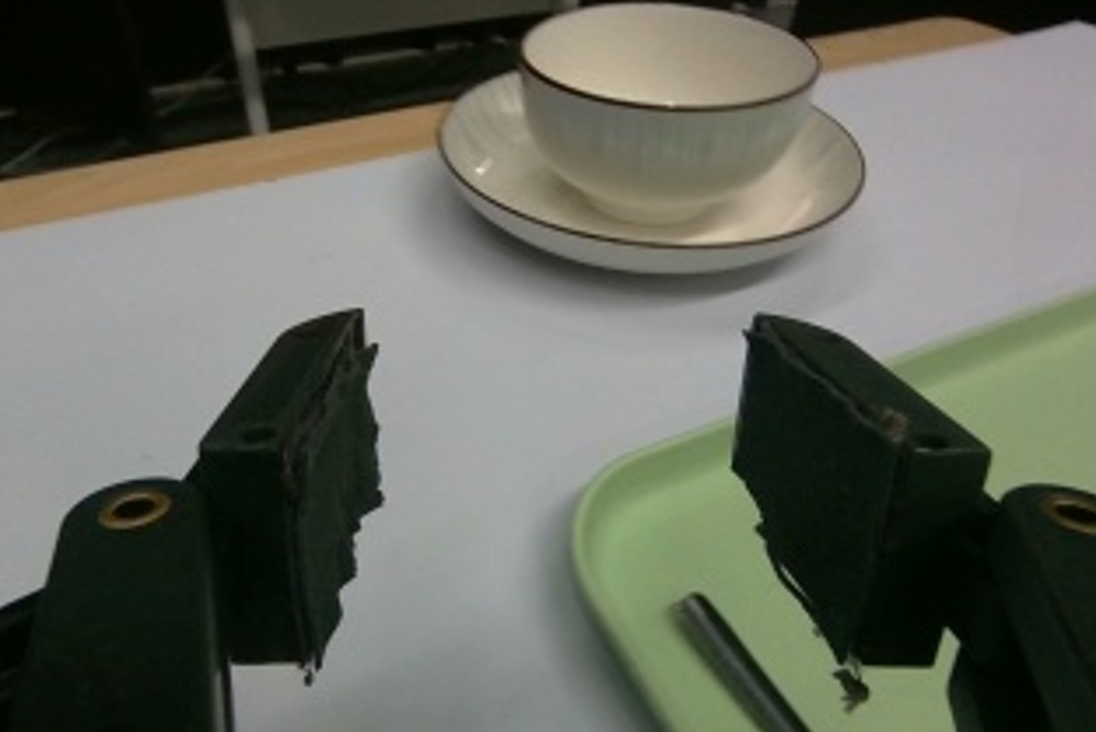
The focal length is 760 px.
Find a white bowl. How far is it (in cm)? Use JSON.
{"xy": [663, 85], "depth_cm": 33.6}
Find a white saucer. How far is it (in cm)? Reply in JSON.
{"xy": [505, 162], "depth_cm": 35.1}
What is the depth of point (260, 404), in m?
0.080
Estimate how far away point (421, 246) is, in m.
0.316
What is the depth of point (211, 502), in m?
0.073
